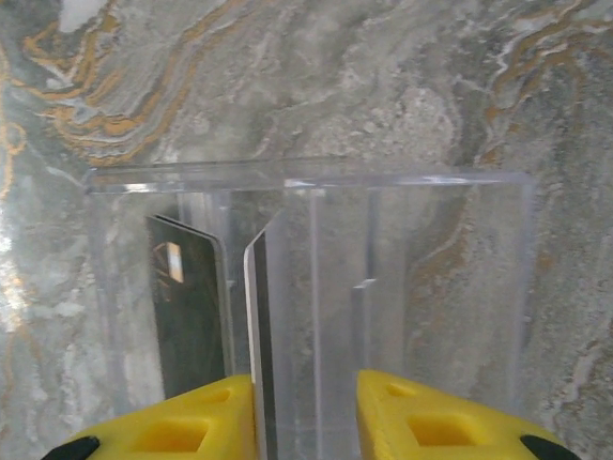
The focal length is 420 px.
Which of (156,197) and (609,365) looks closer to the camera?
(156,197)

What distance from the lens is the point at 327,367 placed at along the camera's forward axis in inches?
6.39

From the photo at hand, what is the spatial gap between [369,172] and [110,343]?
11.3 cm

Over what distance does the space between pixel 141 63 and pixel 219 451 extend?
0.393ft

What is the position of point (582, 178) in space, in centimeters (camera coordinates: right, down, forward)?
(10.5, -2.0, 15.9)

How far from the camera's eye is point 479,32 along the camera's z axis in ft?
0.47

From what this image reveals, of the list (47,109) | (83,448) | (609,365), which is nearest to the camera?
(83,448)

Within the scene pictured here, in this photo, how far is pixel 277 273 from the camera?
0.498 feet

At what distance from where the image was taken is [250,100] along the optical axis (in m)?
0.14

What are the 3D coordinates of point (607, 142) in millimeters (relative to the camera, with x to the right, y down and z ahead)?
(113, -33, 157)

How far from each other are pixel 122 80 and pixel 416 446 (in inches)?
5.20

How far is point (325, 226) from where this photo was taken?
0.15m

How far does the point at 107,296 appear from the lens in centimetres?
14.7

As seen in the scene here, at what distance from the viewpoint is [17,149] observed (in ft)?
0.44

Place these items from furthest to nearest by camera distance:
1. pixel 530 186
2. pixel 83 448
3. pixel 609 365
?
pixel 609 365, pixel 530 186, pixel 83 448

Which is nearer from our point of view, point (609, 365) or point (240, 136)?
point (240, 136)

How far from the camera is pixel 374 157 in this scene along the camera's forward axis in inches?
5.84

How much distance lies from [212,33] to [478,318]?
143 millimetres

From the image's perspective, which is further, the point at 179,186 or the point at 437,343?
the point at 437,343

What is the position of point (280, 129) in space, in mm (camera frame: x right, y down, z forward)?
(-9, -34, 143)

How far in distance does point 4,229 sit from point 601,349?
9.24 inches

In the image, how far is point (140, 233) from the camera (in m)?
0.14

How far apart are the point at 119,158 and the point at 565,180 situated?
0.16 meters
